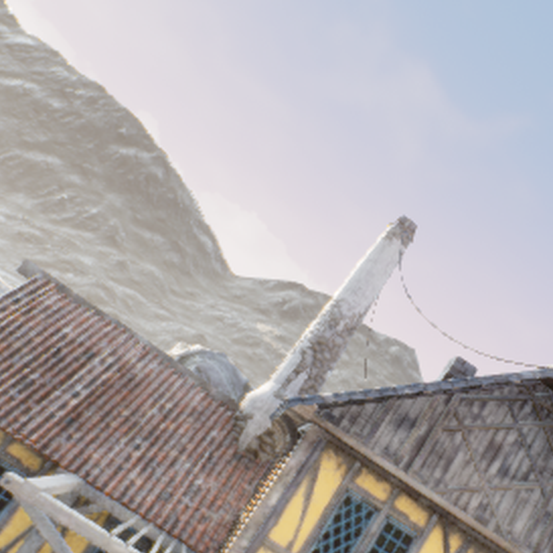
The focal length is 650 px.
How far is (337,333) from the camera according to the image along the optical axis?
1582 centimetres

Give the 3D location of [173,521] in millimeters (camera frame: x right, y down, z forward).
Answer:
(-1891, 4789, 12614)

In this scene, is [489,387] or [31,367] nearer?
[489,387]

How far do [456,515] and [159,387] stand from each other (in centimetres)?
768

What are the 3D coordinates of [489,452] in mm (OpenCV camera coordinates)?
(3597, 3012, 10237)

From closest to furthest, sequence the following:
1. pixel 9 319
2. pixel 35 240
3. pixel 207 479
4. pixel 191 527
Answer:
pixel 191 527, pixel 207 479, pixel 9 319, pixel 35 240

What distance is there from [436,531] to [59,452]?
23.7 feet

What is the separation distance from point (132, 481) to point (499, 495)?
7.09 meters

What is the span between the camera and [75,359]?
14773 mm

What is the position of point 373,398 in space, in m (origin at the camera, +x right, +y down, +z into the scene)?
(1.58, 1.97, 10.00)

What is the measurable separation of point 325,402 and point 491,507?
3.39m

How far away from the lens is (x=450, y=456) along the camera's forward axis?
10.2 m

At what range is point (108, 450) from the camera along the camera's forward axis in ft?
44.1

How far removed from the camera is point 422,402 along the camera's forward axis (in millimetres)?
10420

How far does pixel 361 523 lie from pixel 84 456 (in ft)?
19.0

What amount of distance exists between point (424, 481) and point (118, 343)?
816 cm

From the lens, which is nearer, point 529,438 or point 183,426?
point 529,438

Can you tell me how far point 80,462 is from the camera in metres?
12.9

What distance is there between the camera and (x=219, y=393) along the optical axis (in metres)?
15.6

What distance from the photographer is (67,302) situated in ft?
52.0

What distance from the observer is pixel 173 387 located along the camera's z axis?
15317 mm

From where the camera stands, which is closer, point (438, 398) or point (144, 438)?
point (438, 398)

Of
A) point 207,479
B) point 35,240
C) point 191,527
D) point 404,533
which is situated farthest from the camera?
point 35,240
